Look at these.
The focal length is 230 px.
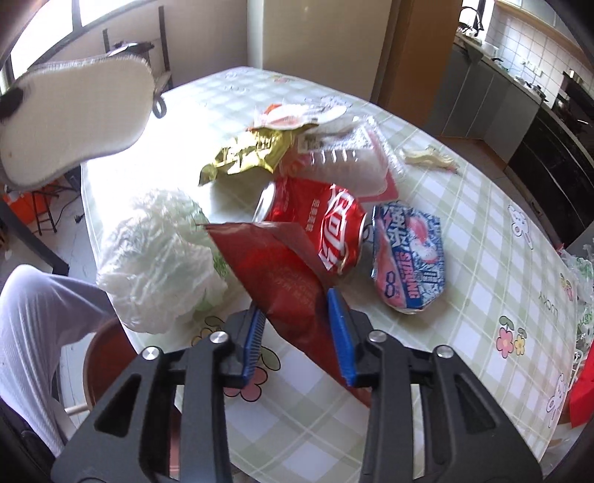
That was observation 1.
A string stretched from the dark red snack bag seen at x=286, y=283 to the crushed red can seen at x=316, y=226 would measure 0.11 m.
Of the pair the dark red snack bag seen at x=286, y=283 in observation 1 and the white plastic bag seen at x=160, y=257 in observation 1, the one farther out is the white plastic bag.
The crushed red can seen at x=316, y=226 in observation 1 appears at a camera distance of 0.21 m.
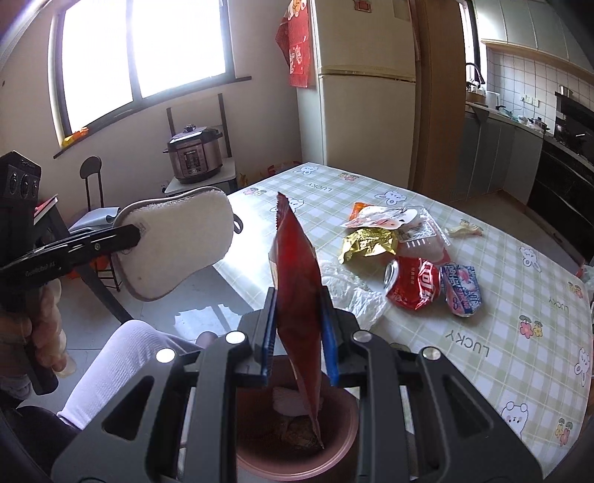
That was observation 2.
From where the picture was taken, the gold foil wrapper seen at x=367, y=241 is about 0.41 m away.
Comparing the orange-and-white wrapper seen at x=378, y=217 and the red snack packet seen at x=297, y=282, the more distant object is the orange-and-white wrapper.
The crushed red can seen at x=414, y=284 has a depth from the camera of 0.35 m.
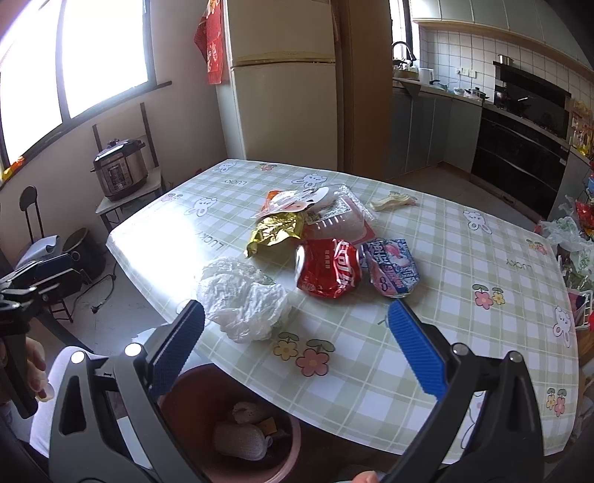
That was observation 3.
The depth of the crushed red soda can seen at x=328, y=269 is 0.35 m.
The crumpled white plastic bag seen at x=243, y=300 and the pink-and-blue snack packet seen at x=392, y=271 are 0.23 m apart.
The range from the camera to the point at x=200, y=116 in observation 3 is 1.19 m.
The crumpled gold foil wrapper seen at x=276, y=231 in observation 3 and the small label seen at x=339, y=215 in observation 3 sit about 0.11 m from each other.
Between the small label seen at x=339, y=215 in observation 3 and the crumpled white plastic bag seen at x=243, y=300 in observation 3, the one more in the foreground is the crumpled white plastic bag.
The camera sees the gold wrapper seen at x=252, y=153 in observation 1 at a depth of 0.22 m.
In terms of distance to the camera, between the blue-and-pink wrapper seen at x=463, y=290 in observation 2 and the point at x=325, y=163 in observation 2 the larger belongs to the point at x=325, y=163 in observation 2.
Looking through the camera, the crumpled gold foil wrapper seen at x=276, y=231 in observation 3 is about 0.37 m away.
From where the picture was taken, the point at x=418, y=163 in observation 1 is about 0.33 m away.
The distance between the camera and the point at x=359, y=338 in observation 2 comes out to 0.08 m.
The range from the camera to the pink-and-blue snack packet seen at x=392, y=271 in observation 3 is 0.33 m.
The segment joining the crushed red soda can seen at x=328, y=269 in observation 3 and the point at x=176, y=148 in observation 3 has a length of 1.34 m.
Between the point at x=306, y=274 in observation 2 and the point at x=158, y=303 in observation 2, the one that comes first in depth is the point at x=306, y=274 in observation 2.
